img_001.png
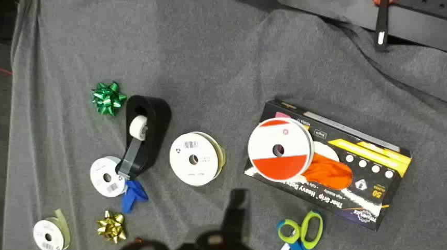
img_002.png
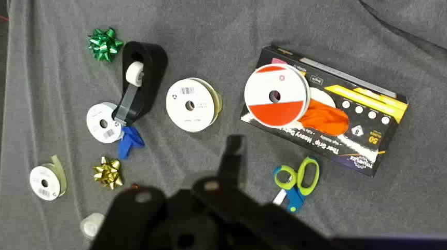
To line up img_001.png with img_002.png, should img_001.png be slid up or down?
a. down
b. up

b

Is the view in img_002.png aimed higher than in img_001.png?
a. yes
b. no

b

